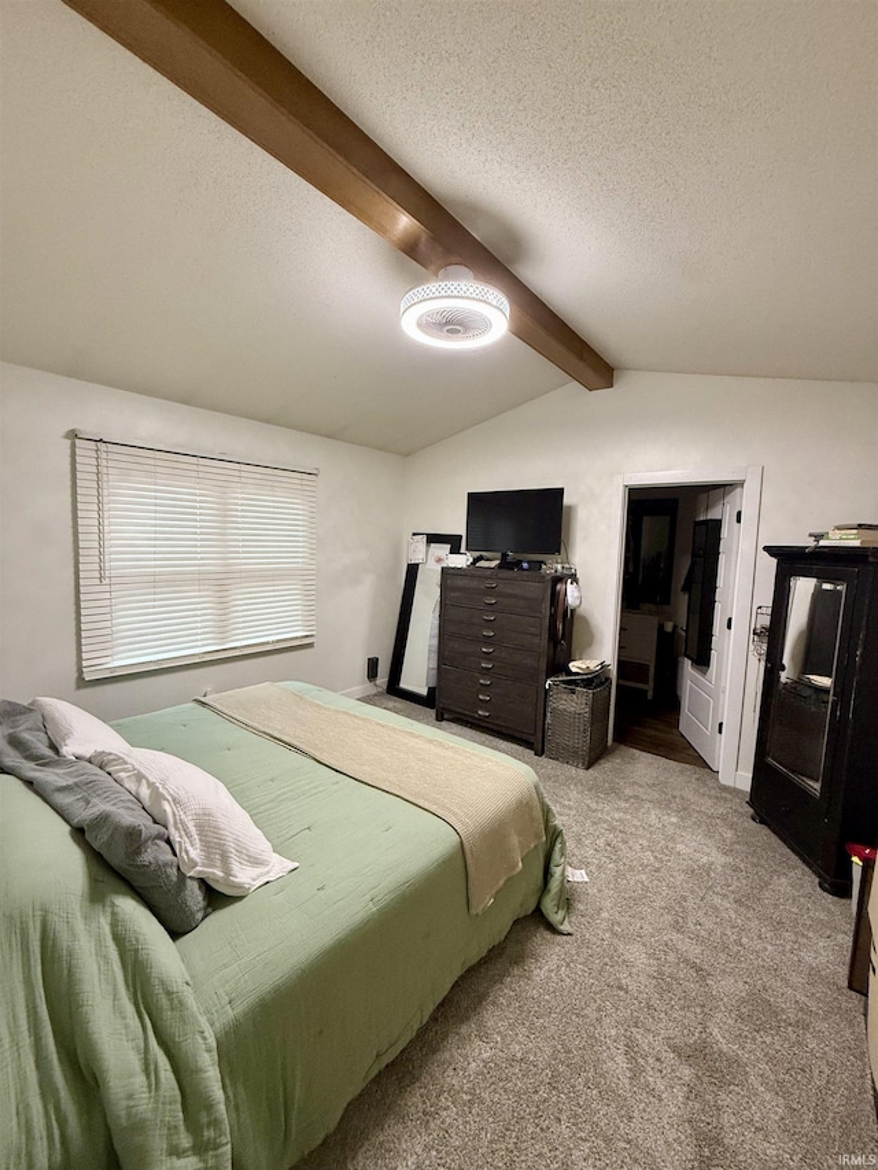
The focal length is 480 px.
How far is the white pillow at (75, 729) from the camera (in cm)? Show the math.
Endpoints: (35, 698), (127, 750)
Physical size ≈ 35.2 cm
Size in pixels = sqrt((127 - 35)^2 + (750 - 698)^2) = 106 px
Distance = focal length * physical size / size in pixels = 480 * 35.2 / 106 = 159.4 cm
